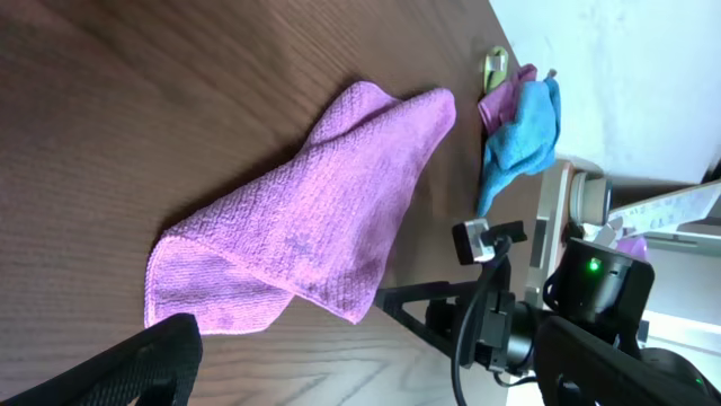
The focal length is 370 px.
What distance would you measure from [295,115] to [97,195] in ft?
0.466

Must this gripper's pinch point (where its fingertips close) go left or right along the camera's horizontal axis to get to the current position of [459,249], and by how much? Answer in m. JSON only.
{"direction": "right", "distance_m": 0.096}

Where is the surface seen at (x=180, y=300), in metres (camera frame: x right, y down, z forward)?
(-0.108, 0.057, 0.215)

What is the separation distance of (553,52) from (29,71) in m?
0.772

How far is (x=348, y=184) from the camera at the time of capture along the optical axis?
315mm

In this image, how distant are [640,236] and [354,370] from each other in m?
1.782

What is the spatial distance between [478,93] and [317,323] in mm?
418

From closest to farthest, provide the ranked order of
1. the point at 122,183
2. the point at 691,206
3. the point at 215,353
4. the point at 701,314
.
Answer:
1. the point at 122,183
2. the point at 215,353
3. the point at 691,206
4. the point at 701,314

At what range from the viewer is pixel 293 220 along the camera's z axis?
0.834 feet

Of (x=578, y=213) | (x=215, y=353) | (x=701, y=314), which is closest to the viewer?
(x=215, y=353)

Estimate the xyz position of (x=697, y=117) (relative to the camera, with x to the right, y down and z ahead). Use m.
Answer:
(0.766, -0.198, 0.828)

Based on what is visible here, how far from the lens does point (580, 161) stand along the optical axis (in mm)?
1206

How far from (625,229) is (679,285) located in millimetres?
1489

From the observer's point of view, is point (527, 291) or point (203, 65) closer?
point (203, 65)

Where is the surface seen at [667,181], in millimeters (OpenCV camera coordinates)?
(1016, -78, 1208)

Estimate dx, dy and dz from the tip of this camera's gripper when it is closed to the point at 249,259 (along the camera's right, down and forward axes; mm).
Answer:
(-70, 1, 132)

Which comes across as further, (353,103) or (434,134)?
(434,134)

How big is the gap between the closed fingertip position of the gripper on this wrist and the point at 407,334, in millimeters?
387

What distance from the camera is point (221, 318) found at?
9.05 inches

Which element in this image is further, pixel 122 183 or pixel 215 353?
pixel 215 353

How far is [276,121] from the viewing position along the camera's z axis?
0.266m

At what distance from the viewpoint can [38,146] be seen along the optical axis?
0.163 meters

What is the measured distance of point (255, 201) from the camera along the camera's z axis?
229 millimetres

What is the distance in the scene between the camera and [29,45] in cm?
15.8

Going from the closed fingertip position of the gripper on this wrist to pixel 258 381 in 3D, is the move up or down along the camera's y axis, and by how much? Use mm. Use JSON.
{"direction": "down", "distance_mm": 102}

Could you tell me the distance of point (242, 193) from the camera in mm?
230

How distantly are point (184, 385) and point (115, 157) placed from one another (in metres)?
0.147
